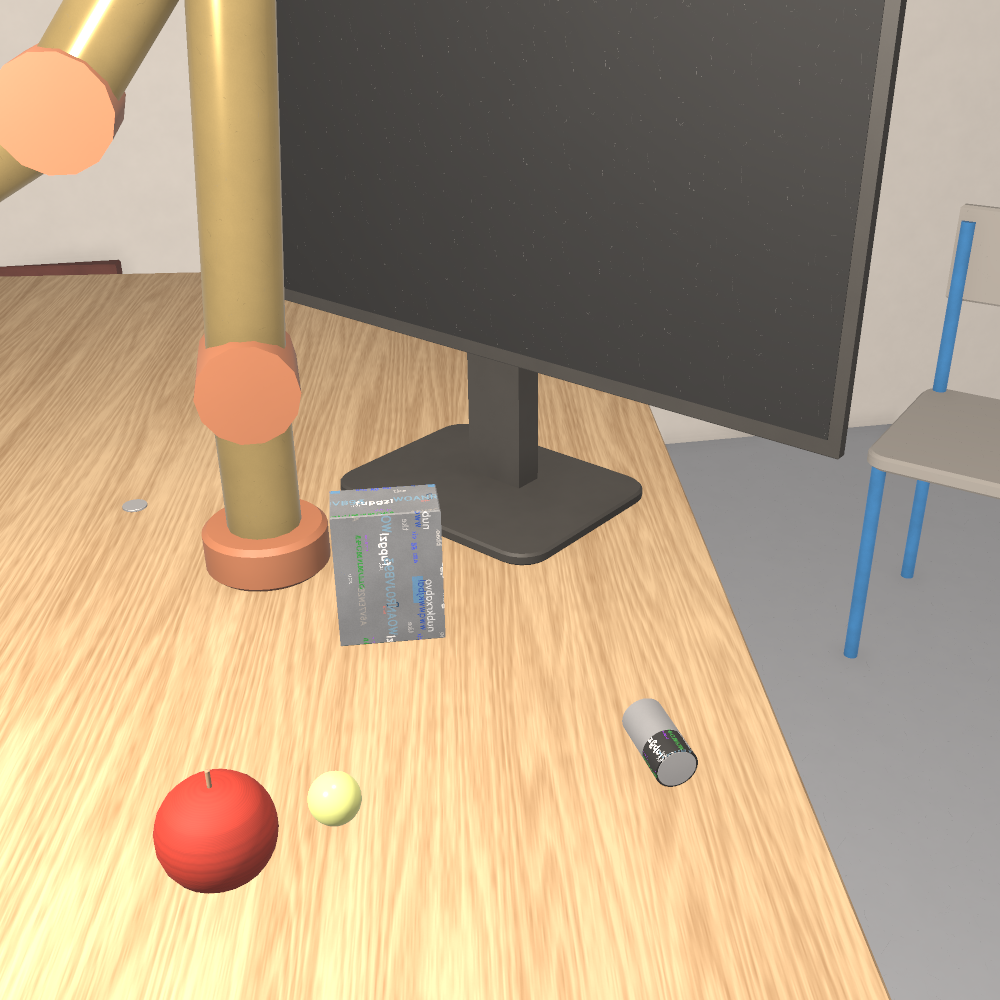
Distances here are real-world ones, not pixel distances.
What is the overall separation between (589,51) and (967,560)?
2273 mm

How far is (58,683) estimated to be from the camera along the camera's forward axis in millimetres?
750

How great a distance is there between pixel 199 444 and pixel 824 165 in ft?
2.077

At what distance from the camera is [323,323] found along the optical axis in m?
1.390

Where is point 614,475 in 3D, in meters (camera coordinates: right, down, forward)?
(0.098, -0.021, 0.990)

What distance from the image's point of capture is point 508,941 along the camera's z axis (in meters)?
0.560

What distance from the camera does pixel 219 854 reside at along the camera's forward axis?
1.835ft

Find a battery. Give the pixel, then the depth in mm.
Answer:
(659, 742), 653 mm

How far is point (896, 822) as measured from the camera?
1.961m

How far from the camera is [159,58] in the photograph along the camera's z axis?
2642mm

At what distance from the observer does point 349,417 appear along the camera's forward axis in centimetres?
113.4

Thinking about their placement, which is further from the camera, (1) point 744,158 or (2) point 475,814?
(1) point 744,158

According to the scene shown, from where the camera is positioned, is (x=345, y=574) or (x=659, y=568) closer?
(x=345, y=574)

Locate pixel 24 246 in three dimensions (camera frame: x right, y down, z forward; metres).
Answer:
(-1.138, -0.607, 2.771)

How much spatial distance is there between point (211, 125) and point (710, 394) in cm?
37.0

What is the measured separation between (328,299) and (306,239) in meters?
0.055

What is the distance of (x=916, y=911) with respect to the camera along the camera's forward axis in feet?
5.868

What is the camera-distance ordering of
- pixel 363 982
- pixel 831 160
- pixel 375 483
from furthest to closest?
pixel 375 483 > pixel 831 160 > pixel 363 982

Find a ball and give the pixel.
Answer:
[334,798]
